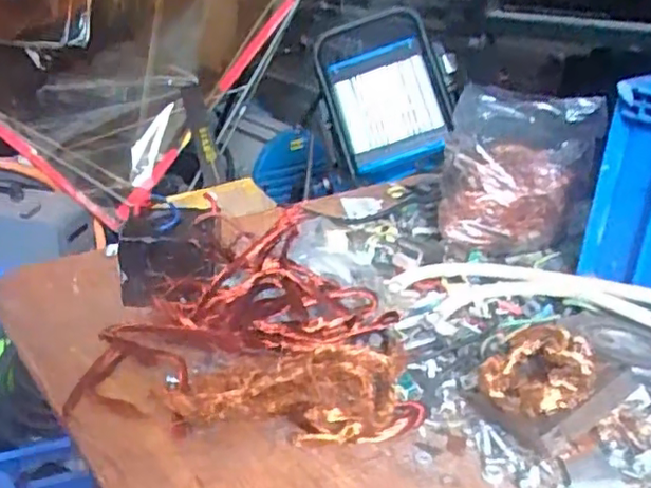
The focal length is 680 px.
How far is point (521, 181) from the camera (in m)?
0.609
